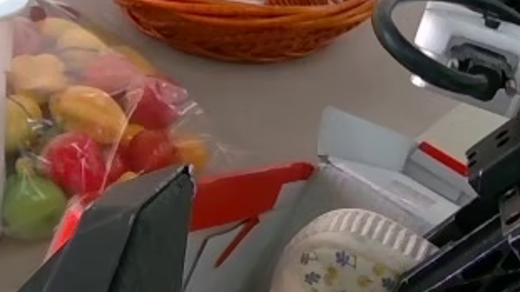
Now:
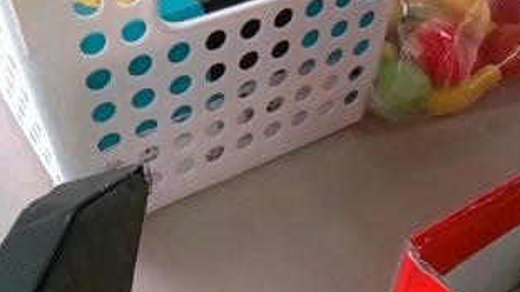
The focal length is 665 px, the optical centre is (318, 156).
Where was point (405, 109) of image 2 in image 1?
[38, 225]
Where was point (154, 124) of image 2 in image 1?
out of view
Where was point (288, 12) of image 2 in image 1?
out of view
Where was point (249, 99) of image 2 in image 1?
out of view
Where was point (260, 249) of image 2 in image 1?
out of view
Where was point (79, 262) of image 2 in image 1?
on the gripper
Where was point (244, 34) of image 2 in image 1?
out of view
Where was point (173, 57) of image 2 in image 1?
out of view
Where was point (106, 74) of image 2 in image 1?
out of view
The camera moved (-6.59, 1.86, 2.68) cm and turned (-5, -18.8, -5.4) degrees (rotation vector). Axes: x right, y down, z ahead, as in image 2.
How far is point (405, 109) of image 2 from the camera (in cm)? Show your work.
Match in image 1: (38, 225)
Lens distortion: small
Corrected for the turn = (38, 225) rotated by (5, 18.8, 5.4) degrees = (269, 149)
Disparity in x = 269 - 405 = -136 px
Pixels from centre = 269 - 318 = -49 px
Depth = (focal length * move right - pixels from centre * move ahead) / disparity = (665 * (-6.59) - (-49) * 2.68) / (-136) = (-4382.35 - (-131.32)) / (-136) = -4251.03 / (-136) = 31.3 cm
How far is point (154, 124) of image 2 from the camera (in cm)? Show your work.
Match in image 1: out of view, so can't triangulate
Depth by eye ≈ 24.1 cm
